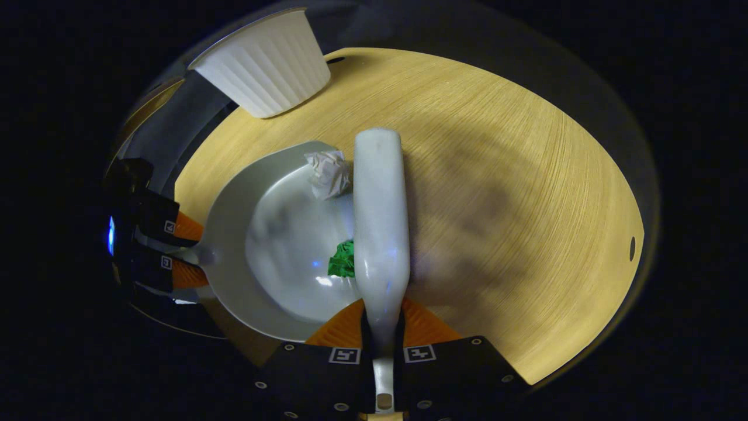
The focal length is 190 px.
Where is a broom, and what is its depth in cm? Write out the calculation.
Location: (380, 222)
Edges: (355, 271), (410, 268)
Size in pixels = √((410 − 355)² + (271 − 268)²) = 55 px
True size ≈ 3.4 cm
Depth = focal length × true size / size in pixels = 190 × 3.4 / 55 = 11.7 cm
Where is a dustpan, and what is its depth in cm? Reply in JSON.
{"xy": [275, 245], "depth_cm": 17.7}
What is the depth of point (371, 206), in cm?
11.6
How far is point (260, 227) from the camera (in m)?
0.188
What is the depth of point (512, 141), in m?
0.156
